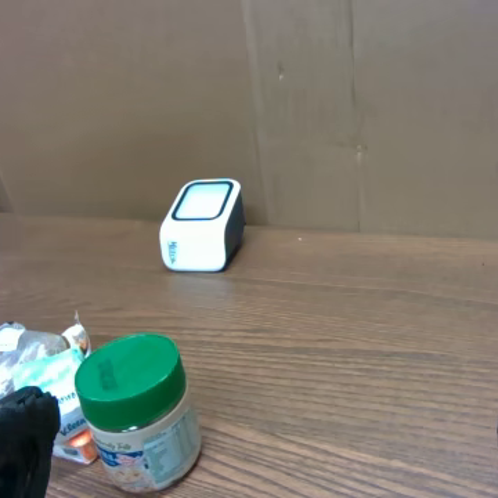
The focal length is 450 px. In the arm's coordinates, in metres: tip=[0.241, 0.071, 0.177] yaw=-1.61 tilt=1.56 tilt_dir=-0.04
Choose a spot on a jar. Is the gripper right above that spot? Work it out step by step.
Jar: pixel (132, 388)
Going straight down, the gripper lands: below the picture
Error right in the picture ≈ -0.101 m
Error up in the picture ≈ 0.132 m
Picture right, in the arm's axes = (cos(yaw), sin(yaw)) = (cos(-1.61), sin(-1.61)) = (-0.039, -0.999)
Picture up, in the arm's axes = (-sin(yaw), cos(yaw)) = (0.999, -0.039)
Move = error right × picture right + error up × picture up = -0.101 × (-0.039, -0.999) + 0.132 × (0.999, -0.039) = (0.136, 0.096) m
Target = tip + move = (0.241, 0.071) + (0.136, 0.096) = (0.377, 0.167) m
Distance to move = √(0.136² + 0.096²) = 0.166 m
Lined up (within 0.02 m)? 0.166 ≥ 0.02, so no
